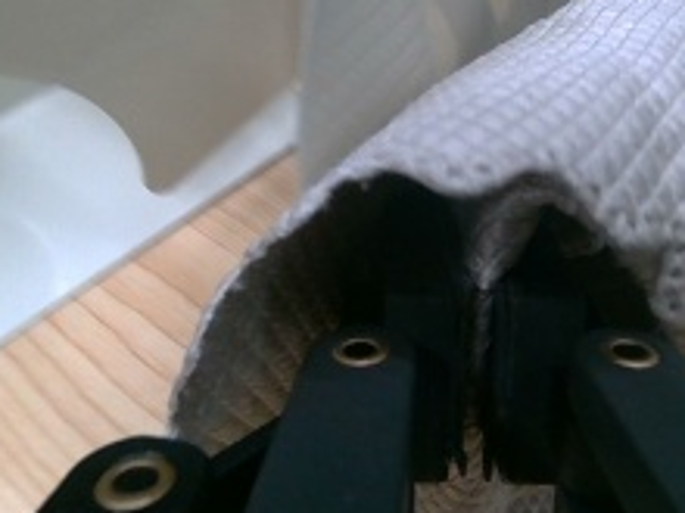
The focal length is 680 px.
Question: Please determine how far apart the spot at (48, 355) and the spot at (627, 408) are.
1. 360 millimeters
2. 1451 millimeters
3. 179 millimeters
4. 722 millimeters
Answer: 3

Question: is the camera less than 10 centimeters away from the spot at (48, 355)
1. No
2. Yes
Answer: 1

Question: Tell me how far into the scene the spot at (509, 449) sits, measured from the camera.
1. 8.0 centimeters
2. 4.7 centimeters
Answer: 1

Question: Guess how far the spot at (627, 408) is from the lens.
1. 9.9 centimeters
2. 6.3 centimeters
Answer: 2

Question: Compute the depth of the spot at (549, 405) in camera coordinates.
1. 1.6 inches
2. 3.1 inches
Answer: 2

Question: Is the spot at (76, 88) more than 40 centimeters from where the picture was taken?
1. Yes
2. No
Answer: 2

